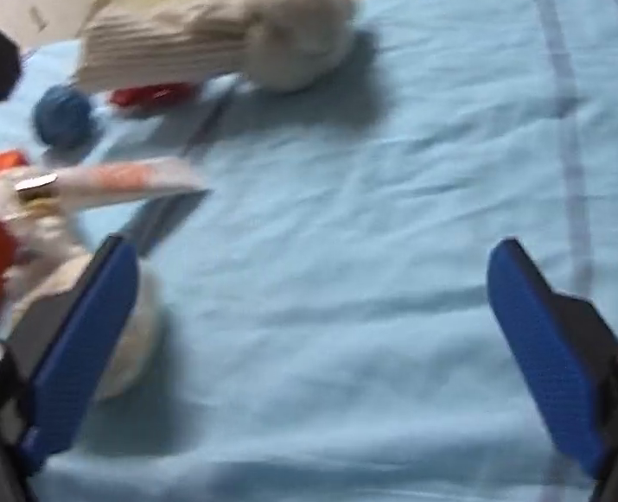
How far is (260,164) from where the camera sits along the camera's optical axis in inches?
9.07

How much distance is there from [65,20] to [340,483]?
2221mm

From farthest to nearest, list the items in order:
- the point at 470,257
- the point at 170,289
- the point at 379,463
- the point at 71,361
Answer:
the point at 170,289 > the point at 470,257 > the point at 379,463 > the point at 71,361

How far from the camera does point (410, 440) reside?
14.4cm

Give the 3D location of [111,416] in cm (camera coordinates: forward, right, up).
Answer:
(17.0, -6.6, -6.1)

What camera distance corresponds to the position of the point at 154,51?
0.765 ft

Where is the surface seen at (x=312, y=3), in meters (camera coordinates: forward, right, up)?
(0.216, 0.002, 0.108)

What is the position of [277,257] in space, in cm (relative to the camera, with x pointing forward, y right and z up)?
(19.9, -1.1, -0.2)

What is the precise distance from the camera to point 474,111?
21.7 cm

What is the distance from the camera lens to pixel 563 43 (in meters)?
0.226

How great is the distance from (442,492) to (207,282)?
113mm

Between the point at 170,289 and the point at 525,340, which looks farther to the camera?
the point at 170,289

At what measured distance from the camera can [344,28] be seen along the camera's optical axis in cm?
22.8

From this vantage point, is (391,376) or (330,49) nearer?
(391,376)

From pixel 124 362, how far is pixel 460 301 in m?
0.108

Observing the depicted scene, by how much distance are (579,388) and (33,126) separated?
28.1 cm

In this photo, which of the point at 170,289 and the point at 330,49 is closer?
the point at 170,289

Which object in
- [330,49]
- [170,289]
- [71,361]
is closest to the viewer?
[71,361]

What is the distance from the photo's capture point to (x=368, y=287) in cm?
18.2

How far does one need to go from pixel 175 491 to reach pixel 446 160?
0.514 ft

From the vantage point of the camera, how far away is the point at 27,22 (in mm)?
1596

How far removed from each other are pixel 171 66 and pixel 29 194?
0.094 m

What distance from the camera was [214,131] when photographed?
250mm
